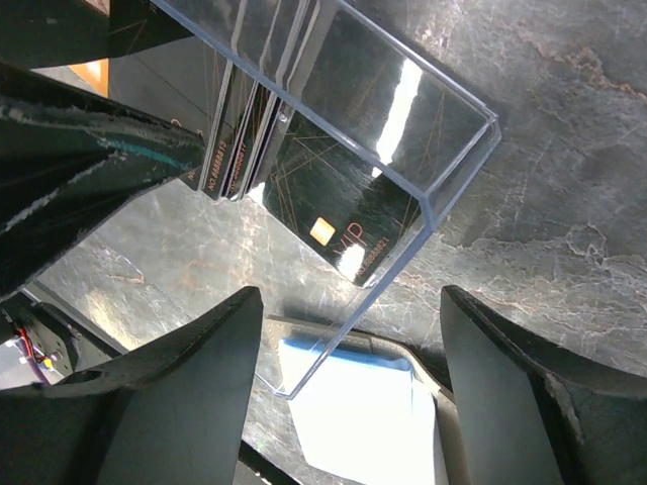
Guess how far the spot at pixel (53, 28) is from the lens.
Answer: The z-distance from the camera to the spot at pixel (53, 28) is 15.7 centimetres.
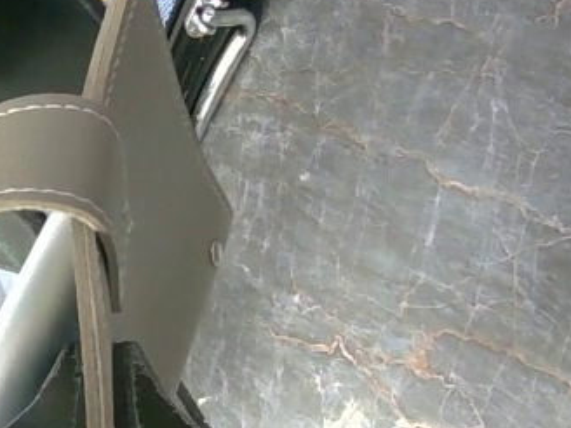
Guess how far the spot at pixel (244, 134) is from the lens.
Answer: The z-distance from the camera to the spot at pixel (244, 134) is 41.4 centimetres.
